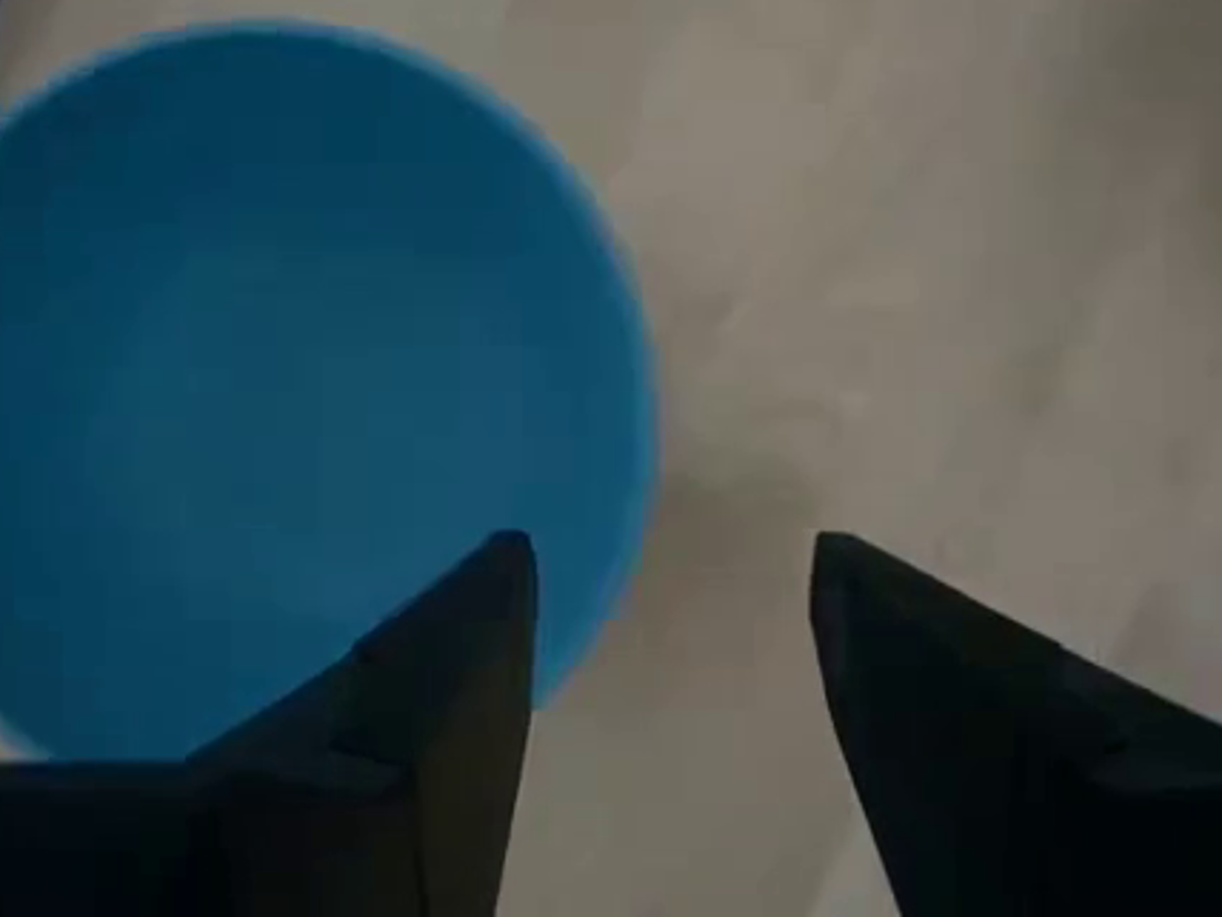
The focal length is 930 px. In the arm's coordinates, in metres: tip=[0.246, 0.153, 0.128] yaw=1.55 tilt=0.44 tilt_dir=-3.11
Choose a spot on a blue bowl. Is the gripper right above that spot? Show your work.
Blue bowl: pixel (258, 364)
Where the gripper would land: (658, 530)
Error right in the picture ≈ -0.098 m
Error up in the picture ≈ 0.040 m
Picture right, in the arm's axes = (cos(yaw), sin(yaw)) = (cos(1.55), sin(1.55)) = (0.021, 1.000)
Picture up, in the arm's axes = (-sin(yaw), cos(yaw)) = (-1.000, 0.021)
Move = error right × picture right + error up × picture up = -0.098 × (0.021, 1.000) + 0.040 × (-1.000, 0.021) = (-0.042, -0.097) m
Target = tip + move = (0.246, 0.153) + (-0.042, -0.097) = (0.204, 0.056) m
Distance to move = √((-0.042)² + (-0.097)²) = 0.106 m
Lined up (within 0.02 m)? 0.106 ≥ 0.02, so no
